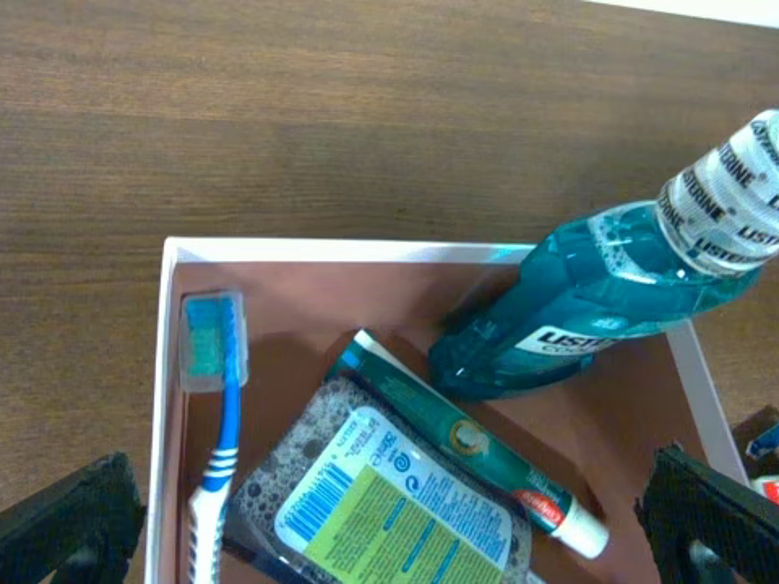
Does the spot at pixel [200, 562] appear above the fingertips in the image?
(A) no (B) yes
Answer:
A
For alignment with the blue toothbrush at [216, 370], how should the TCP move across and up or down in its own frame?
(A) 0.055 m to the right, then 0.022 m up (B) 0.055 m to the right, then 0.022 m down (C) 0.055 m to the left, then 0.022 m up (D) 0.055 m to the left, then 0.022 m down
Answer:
D
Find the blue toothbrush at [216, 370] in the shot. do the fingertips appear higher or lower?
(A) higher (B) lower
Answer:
B
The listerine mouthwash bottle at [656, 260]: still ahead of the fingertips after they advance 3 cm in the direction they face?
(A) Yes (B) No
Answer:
A
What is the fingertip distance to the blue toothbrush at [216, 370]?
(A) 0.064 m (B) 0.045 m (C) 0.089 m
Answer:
C
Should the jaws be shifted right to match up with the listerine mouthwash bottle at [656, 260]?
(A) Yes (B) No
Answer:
A
